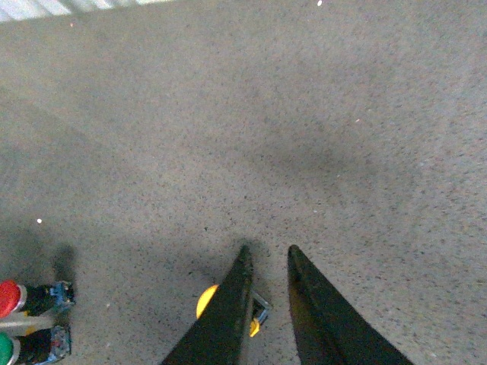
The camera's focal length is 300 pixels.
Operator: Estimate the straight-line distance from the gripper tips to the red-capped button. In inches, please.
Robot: 13.6
